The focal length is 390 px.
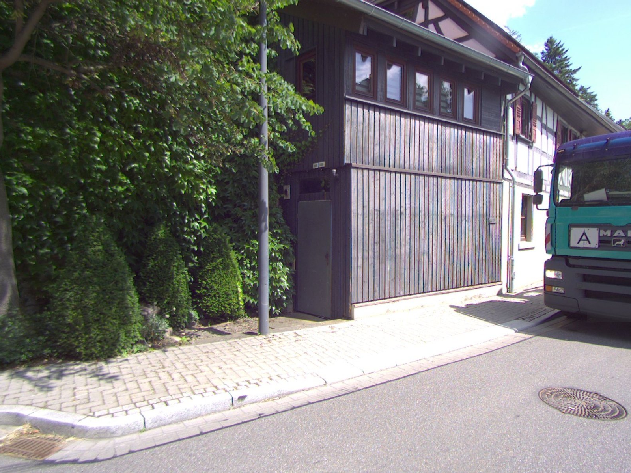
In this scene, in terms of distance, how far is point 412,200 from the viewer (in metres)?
7.25

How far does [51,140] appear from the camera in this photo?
5788mm

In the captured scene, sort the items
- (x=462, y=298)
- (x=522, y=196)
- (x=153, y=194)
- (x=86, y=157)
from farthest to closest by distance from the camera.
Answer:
(x=522, y=196) > (x=462, y=298) > (x=153, y=194) > (x=86, y=157)

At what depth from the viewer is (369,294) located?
6764 mm

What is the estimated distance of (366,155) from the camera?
6717 millimetres

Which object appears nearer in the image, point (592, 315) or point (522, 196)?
point (592, 315)

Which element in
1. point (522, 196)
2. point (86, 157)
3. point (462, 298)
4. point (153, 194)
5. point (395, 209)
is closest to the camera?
point (86, 157)

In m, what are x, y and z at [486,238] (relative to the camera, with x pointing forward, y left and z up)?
(8.56, -3.87, -0.04)

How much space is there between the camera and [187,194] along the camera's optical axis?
6802mm

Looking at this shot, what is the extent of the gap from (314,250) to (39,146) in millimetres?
4440

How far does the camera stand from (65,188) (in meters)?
5.94

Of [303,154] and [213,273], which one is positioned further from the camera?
[303,154]

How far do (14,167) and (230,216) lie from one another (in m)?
3.13

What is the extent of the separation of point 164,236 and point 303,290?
2.58m

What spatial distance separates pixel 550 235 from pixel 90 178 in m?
7.53

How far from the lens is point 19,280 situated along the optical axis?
223 inches

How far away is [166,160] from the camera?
260 inches

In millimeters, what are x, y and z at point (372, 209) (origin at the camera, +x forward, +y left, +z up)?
(6678, -992, 445)

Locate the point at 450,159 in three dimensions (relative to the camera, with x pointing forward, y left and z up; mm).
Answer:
(8059, -2855, 1555)

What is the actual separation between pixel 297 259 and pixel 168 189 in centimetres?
255

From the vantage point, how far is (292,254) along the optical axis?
24.5ft

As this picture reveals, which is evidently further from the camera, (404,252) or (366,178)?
(404,252)

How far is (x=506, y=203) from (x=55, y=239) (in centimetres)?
891
